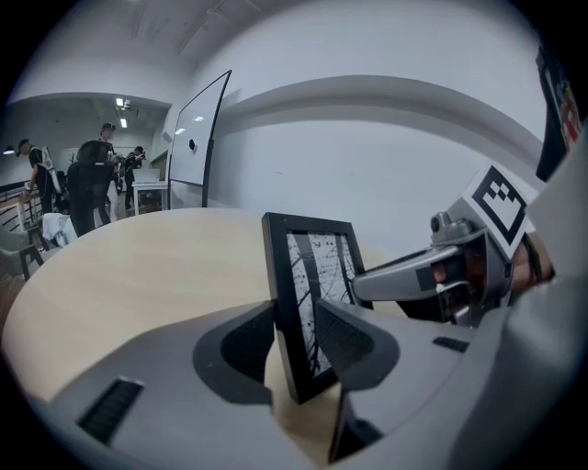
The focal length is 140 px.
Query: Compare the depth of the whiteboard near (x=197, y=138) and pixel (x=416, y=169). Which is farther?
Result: The whiteboard near (x=197, y=138).
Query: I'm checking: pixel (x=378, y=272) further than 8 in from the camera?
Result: Nope
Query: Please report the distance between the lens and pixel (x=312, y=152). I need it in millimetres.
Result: It's 720 mm away.
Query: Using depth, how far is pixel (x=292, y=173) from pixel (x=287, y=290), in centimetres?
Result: Just about 82.3 cm.
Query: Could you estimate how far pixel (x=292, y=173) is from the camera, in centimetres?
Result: The camera is 81.5 cm from pixel (x=292, y=173).
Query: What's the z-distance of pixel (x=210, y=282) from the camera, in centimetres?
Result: It's about 20.2 cm away.
